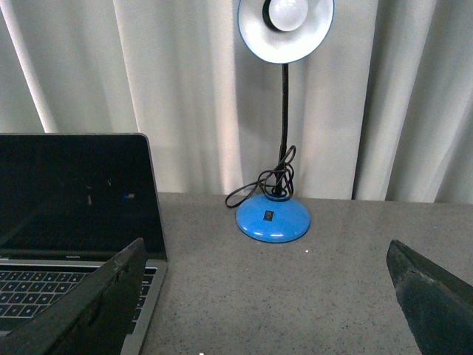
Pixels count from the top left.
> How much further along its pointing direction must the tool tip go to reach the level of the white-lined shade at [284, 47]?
About 34.2 centimetres, forward only.
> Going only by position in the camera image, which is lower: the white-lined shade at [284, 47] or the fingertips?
The fingertips are lower in the camera image.
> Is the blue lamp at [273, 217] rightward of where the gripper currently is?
yes
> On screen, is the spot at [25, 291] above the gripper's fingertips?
No.
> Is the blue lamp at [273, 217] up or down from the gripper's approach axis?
Move down.
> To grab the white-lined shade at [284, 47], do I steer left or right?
Right!
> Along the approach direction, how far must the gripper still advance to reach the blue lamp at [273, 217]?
34.4 centimetres in the pointing direction.
